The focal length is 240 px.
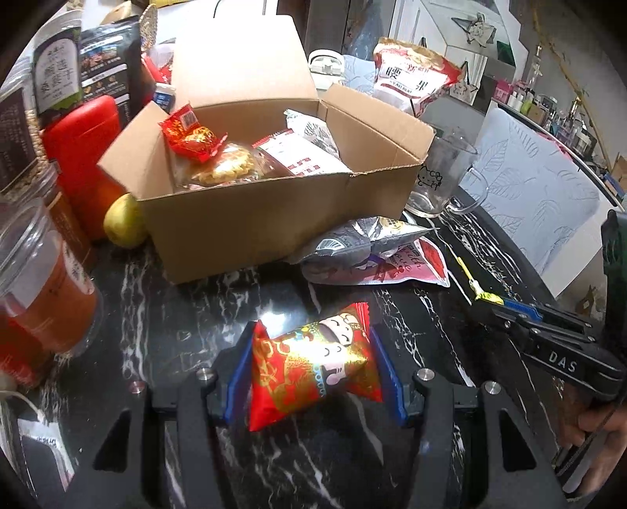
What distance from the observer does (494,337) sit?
0.181 metres

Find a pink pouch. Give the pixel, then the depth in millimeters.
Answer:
(415, 266), 214 millimeters

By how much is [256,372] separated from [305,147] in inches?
9.58

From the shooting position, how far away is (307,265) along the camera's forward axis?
0.198 m

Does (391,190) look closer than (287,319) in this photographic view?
No

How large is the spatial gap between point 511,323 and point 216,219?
0.220m

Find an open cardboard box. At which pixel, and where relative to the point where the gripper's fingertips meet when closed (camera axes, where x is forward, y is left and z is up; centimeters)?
[251, 219], offset (3.0, 4.2, 6.6)

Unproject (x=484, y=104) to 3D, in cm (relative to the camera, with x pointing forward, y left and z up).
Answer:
(159.2, -178.7, 167.1)

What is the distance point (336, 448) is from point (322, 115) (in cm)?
40.9

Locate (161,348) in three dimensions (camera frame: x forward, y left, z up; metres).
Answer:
(0.146, 0.112, -0.062)

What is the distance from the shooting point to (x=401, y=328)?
18.2 cm

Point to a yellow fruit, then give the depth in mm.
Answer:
(124, 221), 167 mm

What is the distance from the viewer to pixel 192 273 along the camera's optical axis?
180 millimetres

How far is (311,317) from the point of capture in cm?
18.1

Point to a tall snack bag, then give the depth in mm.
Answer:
[411, 78], 297 mm

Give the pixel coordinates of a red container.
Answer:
(78,165)

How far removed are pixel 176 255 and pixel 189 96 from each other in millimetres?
262

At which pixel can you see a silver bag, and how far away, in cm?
(352,243), 17.4 cm

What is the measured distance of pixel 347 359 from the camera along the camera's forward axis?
89 mm

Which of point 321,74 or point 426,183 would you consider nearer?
point 426,183

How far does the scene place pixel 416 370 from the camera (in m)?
0.077

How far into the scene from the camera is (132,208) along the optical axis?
6.81 inches

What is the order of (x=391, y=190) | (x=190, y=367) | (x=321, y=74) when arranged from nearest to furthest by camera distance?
(x=190, y=367) < (x=391, y=190) < (x=321, y=74)
